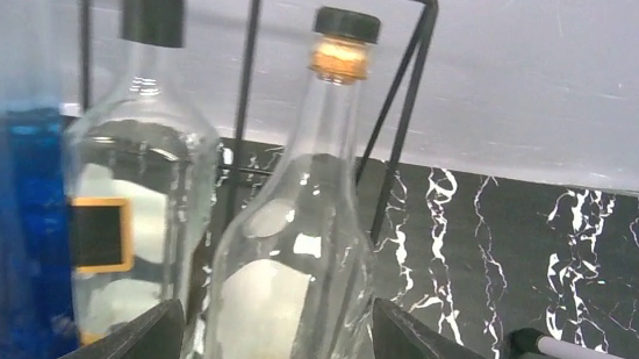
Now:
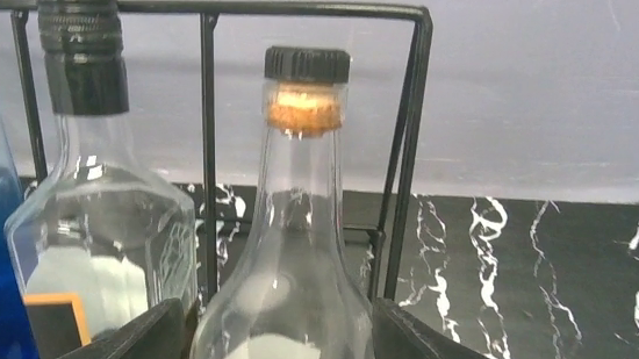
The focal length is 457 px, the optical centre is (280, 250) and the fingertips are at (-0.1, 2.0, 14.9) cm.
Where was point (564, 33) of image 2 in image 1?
[523, 32]
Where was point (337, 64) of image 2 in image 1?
[372, 27]
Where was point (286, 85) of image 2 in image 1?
[331, 38]
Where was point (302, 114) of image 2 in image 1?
[341, 63]
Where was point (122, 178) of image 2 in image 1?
[168, 105]
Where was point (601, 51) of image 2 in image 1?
[547, 52]
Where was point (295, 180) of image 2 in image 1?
[323, 120]
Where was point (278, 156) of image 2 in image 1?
[312, 98]
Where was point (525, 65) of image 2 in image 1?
[491, 56]
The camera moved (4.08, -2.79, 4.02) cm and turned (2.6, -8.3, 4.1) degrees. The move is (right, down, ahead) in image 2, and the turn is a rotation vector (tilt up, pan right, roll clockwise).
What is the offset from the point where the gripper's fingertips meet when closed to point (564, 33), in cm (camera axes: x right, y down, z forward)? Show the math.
In image 1: (523, 32)
Lens distortion: small
Corrected for the turn = (523, 32) rotated by (-2.6, 8.3, -4.1) degrees = (591, 18)
Disparity in x = 591 - 564 = 27 px
Pixels from centre = 591 - 280 = 311 px
Depth = (focal length · move right - pixels from centre · move ahead) / disparity = (457 · 4.08 - 311 · 4.02) / 27 = (1864.56 - 1250.22) / 27 = 614.34 / 27 = 22.8 cm
Right of the camera ≈ 14.3 cm
Down from the camera ≈ -11.0 cm
From the fingertips = (right, down, depth) - fingertips = (14.3, -11.0, 22.8) - (-0.1, 2.0, 14.9) = (14.4, -13.0, 7.9) cm
Between the fingers? no
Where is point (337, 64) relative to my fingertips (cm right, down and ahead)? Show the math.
In image 1: (372, 27)
Lens distortion: small
Corrected for the turn = (372, 27) rotated by (-2.6, 8.3, -4.1) degrees = (425, 36)
Disparity in x = 425 - 337 = 88 px
Pixels from centre = 425 - 280 = 145 px
Depth = (focal length · move right - pixels from centre · move ahead) / disparity = (457 · 4.08 - 145 · 4.02) / 88 = (1864.56 - 582.9) / 88 = 1281.66 / 88 = 14.6 cm
Right of the camera = (x - centre x) · depth / focal length = (337 - 280) · 14.6 / 457 = 1.8 cm
Down from the camera = (y - centre y) · depth / focal length = (64 - 250) · 14.6 / 457 = -5.9 cm
From the fingertips = (right, down, depth) - fingertips = (1.8, -5.9, 14.6) - (-0.1, 2.0, 14.9) = (1.9, -7.9, -0.3) cm
Between the fingers? no
